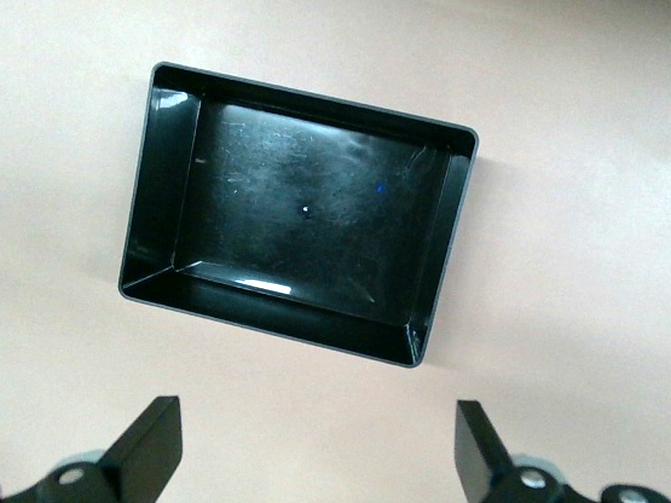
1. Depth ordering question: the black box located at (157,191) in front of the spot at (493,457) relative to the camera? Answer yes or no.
no
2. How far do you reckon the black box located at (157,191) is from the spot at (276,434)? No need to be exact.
The spot at (276,434) lies at a distance from the black box located at (157,191) of about 33 centimeters.
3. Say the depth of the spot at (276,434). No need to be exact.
From the look of it, the spot at (276,434) is 60 centimeters from the camera.
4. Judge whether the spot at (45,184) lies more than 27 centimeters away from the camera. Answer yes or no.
yes
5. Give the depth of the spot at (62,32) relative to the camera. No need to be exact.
The range from the camera to the spot at (62,32) is 56 centimeters.
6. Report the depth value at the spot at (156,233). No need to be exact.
The camera is separated from the spot at (156,233) by 53 centimeters.
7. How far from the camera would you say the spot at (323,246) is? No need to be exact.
The distance from the camera to the spot at (323,246) is 56 centimeters.
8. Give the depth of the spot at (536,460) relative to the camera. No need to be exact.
The spot at (536,460) lies at roughly 56 centimeters from the camera.
